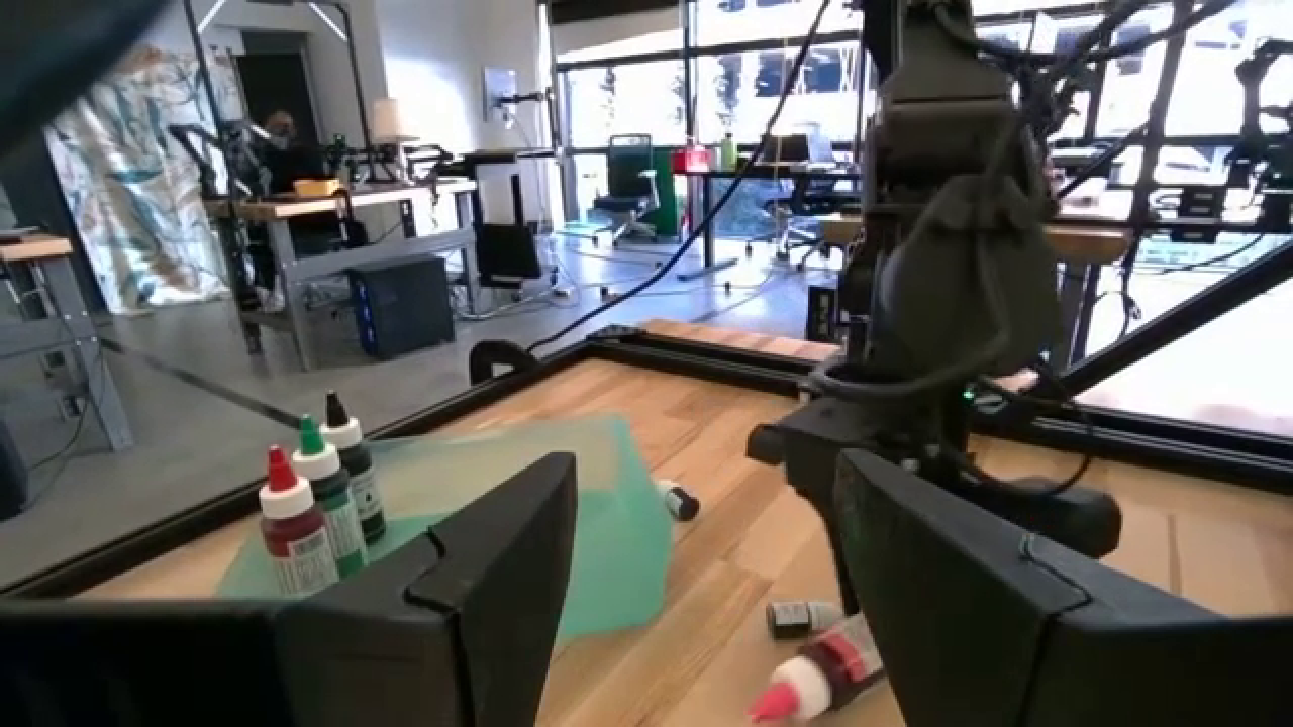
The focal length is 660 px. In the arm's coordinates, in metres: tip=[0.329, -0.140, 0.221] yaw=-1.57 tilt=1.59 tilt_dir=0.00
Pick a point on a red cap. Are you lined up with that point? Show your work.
Red cap: at (279, 467)
Going straight down, the gripper lands: below the image
Offset right in the image ≈ -0.227 m
Offset up in the image ≈ 0.243 m
Image right, in the arm's axes = (cos(yaw), sin(yaw)) = (cos(-1.57), sin(-1.57)) = (0.001, -1.000)
Image up, in the arm's axes = (-sin(yaw), cos(yaw)) = (1.000, 0.001)
Move = offset right × image right + offset up × image up = -0.227 × (0.001, -1.000) + 0.243 × (1.000, 0.001) = (0.243, 0.227) m
New position = tip + move = (0.329, -0.140) + (0.243, 0.227) = (0.572, 0.087) m
Distance to move = √(0.243² + 0.227²) = 0.333 m
Lined up (within 0.02 m)? 0.333 ≥ 0.02, so no
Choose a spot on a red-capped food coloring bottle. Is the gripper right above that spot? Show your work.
Red-capped food coloring bottle: at (293, 526)
Going straight down, the gripper lands: below the image
Offset right in the image ≈ -0.219 m
Offset up in the image ≈ 0.234 m
Image right, in the arm's axes = (cos(yaw), sin(yaw)) = (cos(-1.57), sin(-1.57)) = (0.001, -1.000)
Image up, in the arm's axes = (-sin(yaw), cos(yaw)) = (1.000, 0.001)
Move = offset right × image right + offset up × image up = -0.219 × (0.001, -1.000) + 0.234 × (1.000, 0.001) = (0.234, 0.219) m
New position = tip + move = (0.329, -0.140) + (0.234, 0.219) = (0.563, 0.079) m
Distance to move = √(0.234² + 0.219²) = 0.320 m
Lined up (within 0.02 m)? 0.320 ≥ 0.02, so no
